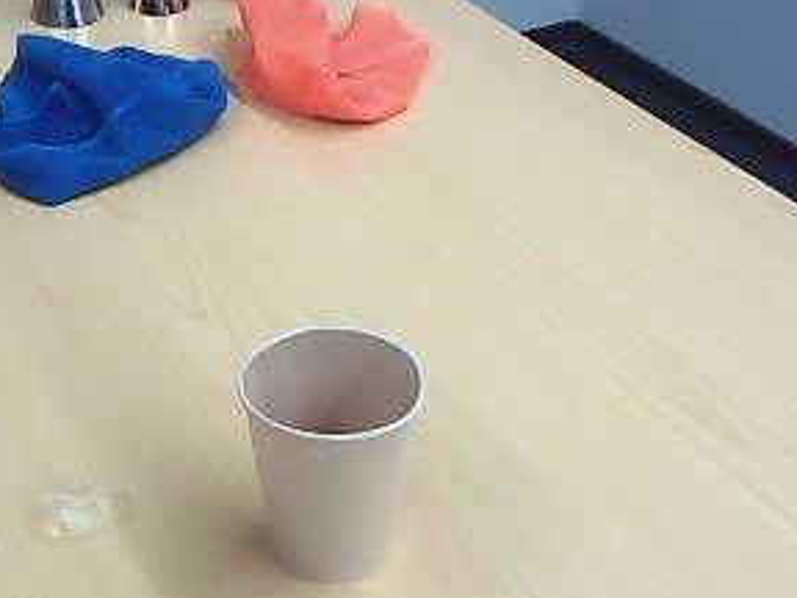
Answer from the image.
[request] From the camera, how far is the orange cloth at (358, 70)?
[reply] 90.4 centimetres
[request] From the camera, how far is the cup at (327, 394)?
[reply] 55.1 centimetres
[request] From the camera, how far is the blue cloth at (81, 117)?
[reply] 85.0 centimetres
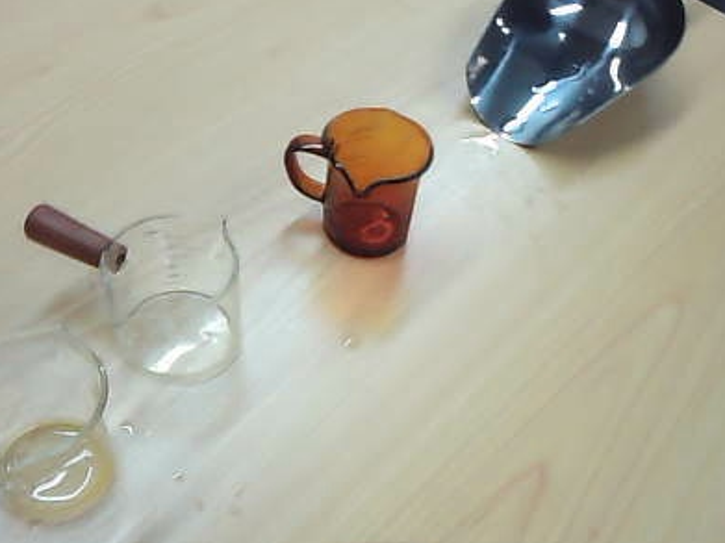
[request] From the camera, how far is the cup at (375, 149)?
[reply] 45.3 centimetres
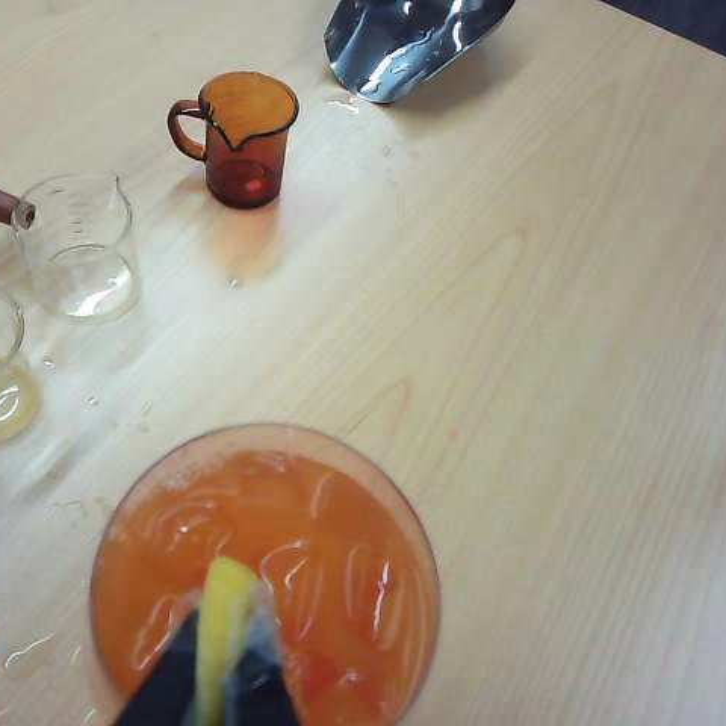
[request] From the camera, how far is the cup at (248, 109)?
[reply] 41.6 centimetres
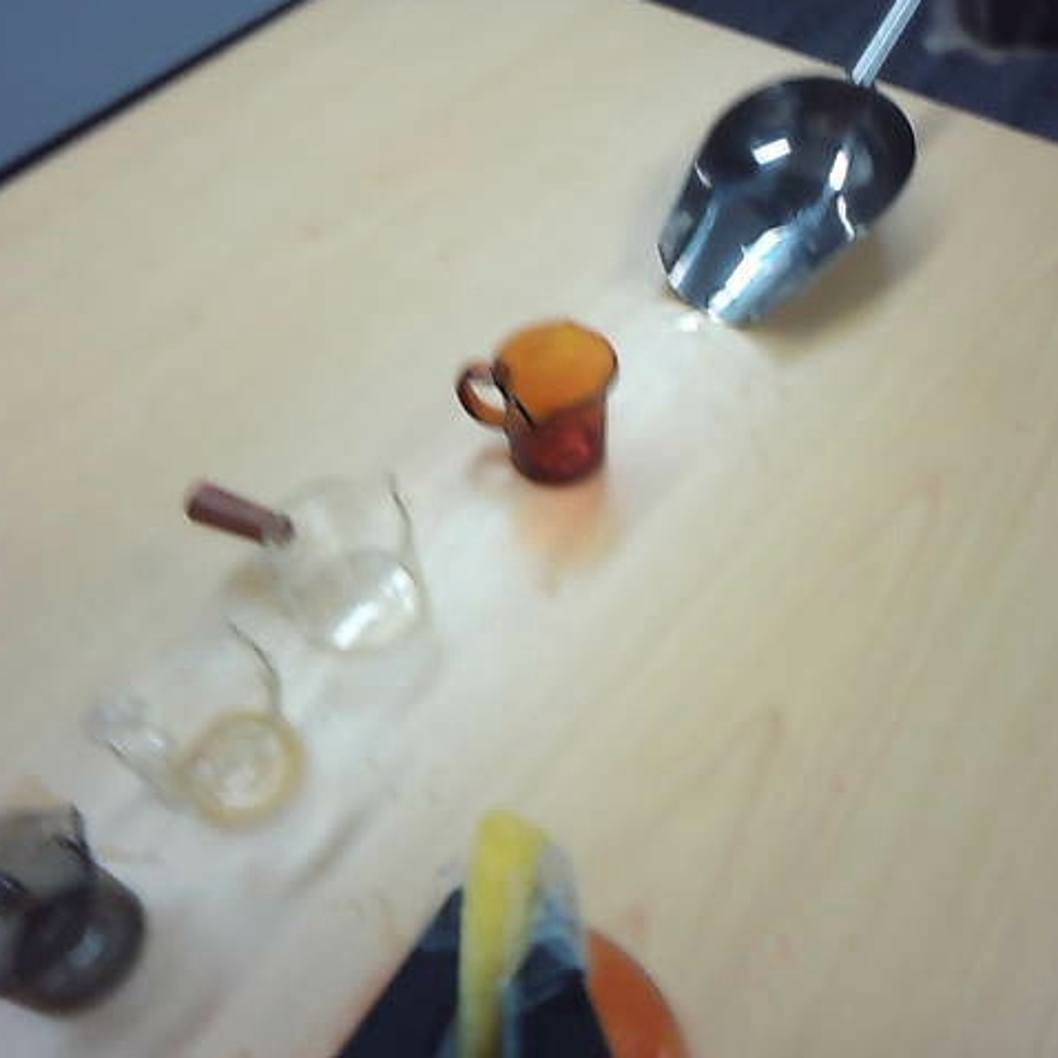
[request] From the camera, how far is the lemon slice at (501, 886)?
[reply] 9.9 centimetres
